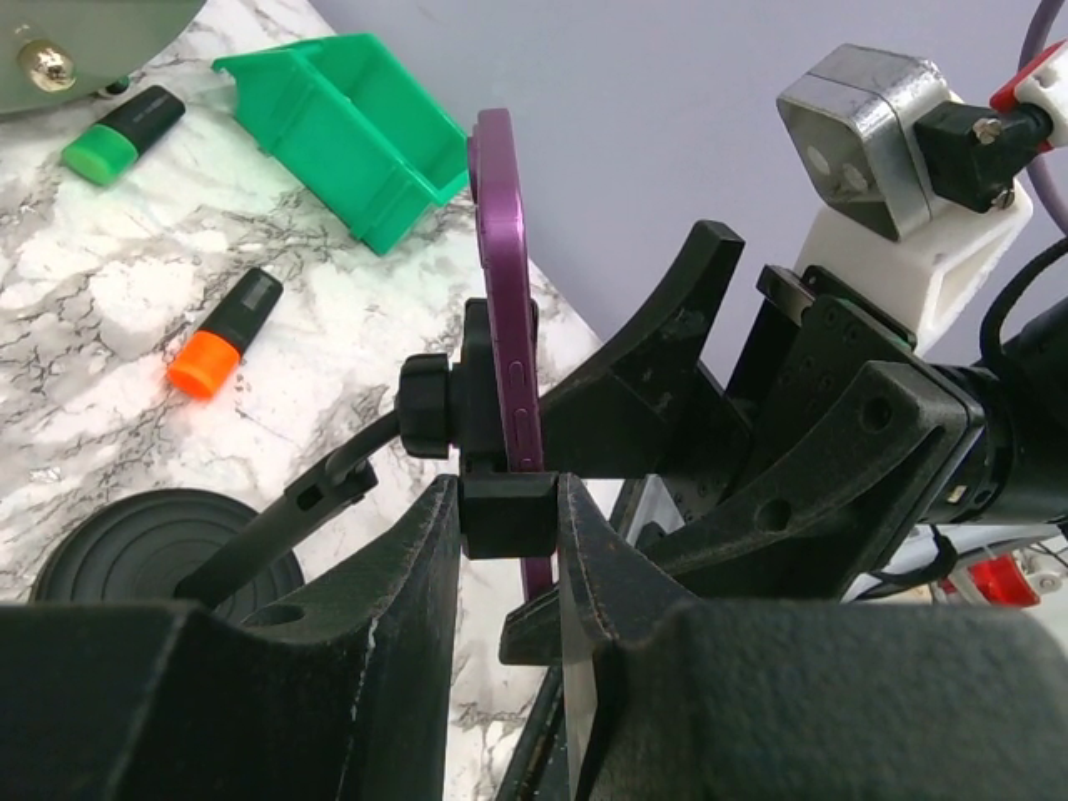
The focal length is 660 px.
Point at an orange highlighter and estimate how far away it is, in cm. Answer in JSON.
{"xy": [217, 346], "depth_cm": 35.7}
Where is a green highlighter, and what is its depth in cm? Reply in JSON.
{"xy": [102, 154], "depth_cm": 36.7}
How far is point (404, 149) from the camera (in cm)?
56.5
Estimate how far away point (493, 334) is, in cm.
12.6
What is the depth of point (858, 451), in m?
0.14
